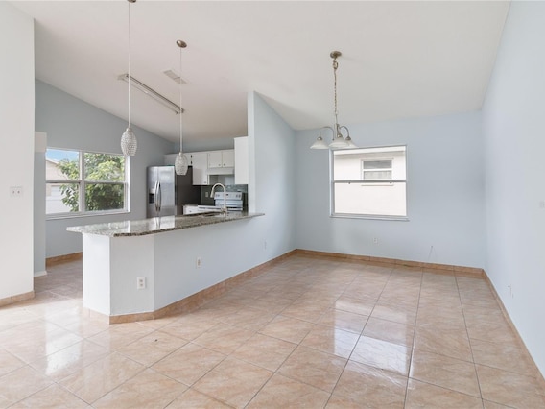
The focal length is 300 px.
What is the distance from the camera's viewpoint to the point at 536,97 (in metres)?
1.99

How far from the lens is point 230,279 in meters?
4.02

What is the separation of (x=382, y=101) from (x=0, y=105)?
478 cm

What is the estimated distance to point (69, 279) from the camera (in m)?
4.21

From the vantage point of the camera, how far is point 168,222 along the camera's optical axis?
325 centimetres

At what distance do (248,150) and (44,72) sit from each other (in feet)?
11.2

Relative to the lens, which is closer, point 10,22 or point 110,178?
point 10,22

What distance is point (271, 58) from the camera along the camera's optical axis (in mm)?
3563

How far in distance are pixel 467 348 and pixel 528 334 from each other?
0.42 meters

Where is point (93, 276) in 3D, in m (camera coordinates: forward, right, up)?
(2.95, -1.80, -0.73)

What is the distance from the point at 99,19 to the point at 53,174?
3261 mm

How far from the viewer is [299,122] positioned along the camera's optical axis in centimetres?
551

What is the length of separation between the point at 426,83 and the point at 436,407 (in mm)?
3616

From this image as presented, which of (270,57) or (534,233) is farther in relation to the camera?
(270,57)

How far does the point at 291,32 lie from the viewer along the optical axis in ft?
10.1

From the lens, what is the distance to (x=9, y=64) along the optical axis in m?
3.23

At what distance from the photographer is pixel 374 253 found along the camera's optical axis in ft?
17.6

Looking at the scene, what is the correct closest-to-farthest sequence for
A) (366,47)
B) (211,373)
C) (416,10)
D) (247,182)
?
(211,373) < (416,10) < (366,47) < (247,182)

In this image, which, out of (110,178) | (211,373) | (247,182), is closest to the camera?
(211,373)

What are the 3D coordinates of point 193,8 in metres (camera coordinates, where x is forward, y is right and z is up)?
(2.89, -0.78, 1.92)

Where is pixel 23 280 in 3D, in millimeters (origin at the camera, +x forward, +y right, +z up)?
(3418, -2908, -890)

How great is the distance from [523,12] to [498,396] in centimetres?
263

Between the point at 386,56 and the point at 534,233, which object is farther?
the point at 386,56
